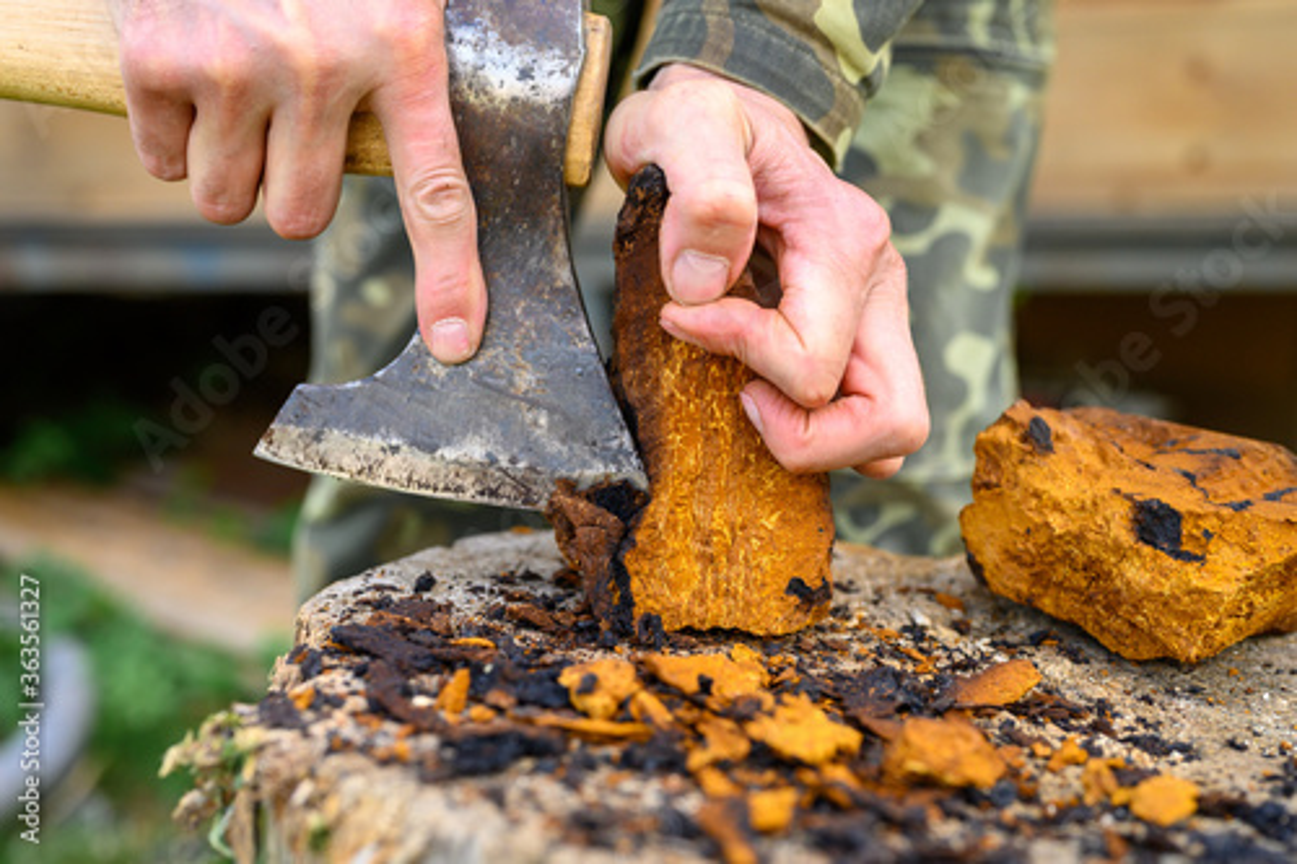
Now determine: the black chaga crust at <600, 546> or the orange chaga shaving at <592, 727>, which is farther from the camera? the black chaga crust
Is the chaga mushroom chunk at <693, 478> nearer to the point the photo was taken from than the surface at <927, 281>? yes
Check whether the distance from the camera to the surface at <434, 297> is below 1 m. yes
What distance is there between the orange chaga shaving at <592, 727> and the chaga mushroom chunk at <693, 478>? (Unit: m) 0.113 m
